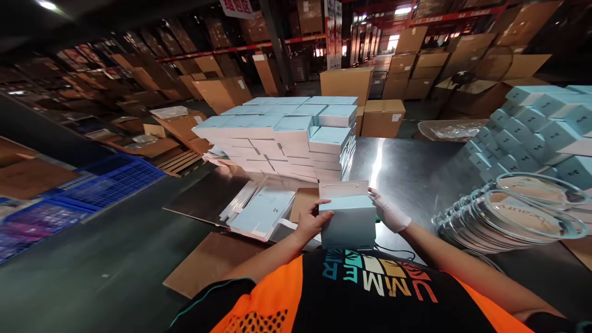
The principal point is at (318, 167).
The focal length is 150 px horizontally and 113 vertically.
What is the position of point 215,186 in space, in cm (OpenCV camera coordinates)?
(-91.1, 22.3, 130.6)

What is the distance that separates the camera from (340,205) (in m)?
0.360

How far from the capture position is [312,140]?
610 millimetres

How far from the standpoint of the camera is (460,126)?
1.654 meters

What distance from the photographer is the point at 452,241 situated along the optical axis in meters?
0.566

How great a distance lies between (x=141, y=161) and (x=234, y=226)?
8.179 ft

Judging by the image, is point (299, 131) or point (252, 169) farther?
point (252, 169)

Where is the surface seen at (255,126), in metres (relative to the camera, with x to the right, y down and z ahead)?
(-0.264, -0.234, 0.623)

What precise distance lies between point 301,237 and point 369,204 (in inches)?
7.45

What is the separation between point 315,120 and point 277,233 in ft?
2.472

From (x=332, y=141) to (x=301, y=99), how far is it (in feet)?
1.727

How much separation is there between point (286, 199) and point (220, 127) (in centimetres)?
54.5

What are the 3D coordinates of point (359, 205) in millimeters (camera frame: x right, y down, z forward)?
(99, 121, 353)

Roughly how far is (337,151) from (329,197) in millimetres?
273

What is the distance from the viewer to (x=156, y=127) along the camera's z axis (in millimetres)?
2393

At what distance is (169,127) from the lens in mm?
2078

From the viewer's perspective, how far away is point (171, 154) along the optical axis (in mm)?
2750

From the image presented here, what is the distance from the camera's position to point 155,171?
2257mm

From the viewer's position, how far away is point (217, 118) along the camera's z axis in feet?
2.530
